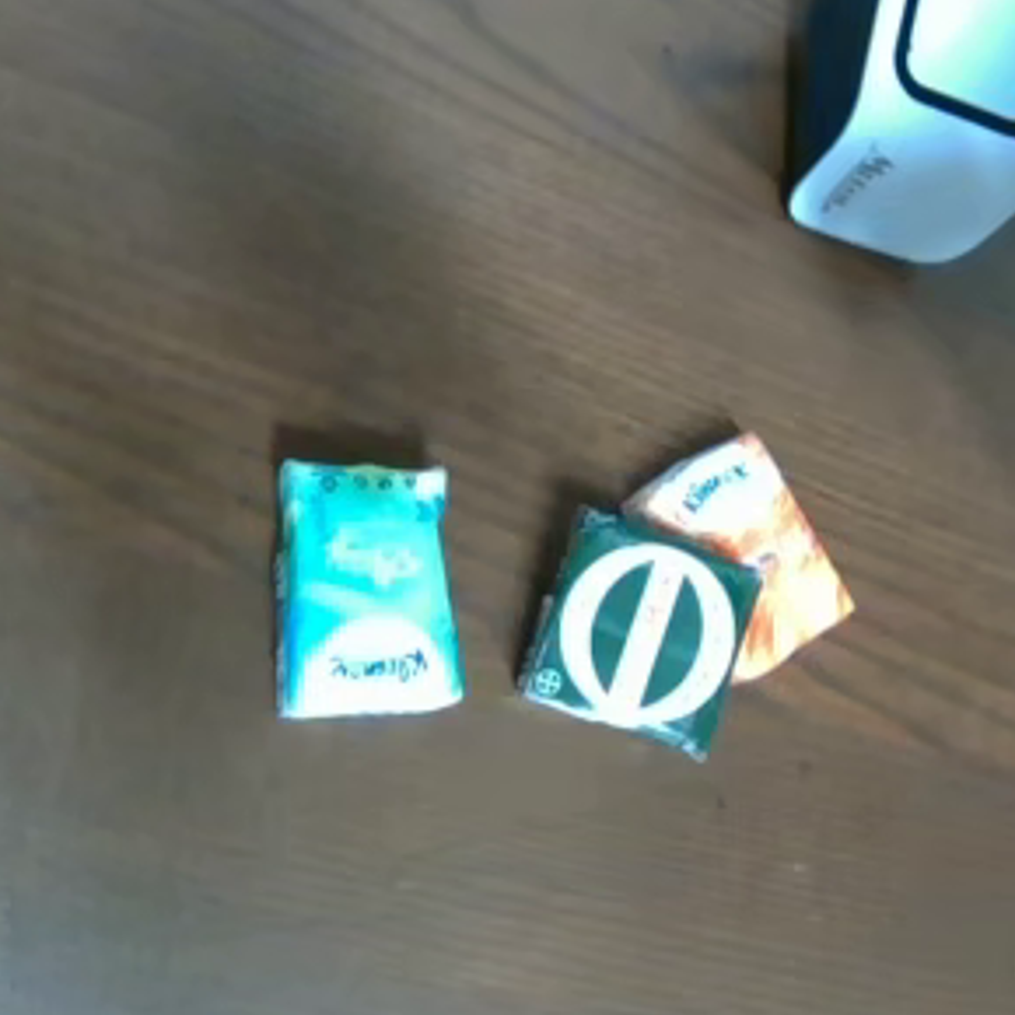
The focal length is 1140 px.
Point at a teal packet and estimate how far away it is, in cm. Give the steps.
Position in the image: (369, 628)
Opposite edges: (369, 467), (369, 712)
Apparent span = 712 - 467 = 245 px
True span ≈ 7.2 cm
Depth = focal length * true span / apparent span = 1140 * 7.2 / 245 = 33.5 cm
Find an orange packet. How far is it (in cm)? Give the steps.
Position in the image: (719, 502)
Opposite edges: (687, 462), (801, 643)
Apparent span = sqrt((801 - 687)^2 + (643 - 462)^2) = 214 px
True span ≈ 7.3 cm
Depth = focal length * true span / apparent span = 1140 * 7.3 / 214 = 38.9 cm
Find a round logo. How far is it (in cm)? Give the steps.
Position in the image: (680, 579)
Opposite edges: (620, 550), (676, 719)
Apparent span = sqrt((676 - 620)^2 + (719 - 550)^2) = 178 px
True span ≈ 5.6 cm
Depth = focal length * true span / apparent span = 1140 * 5.6 / 178 = 35.9 cm
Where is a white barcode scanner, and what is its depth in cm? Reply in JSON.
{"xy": [936, 40], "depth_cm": 41.6}
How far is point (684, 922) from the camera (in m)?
0.38
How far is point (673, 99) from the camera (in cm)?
45.7
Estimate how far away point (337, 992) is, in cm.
33.7
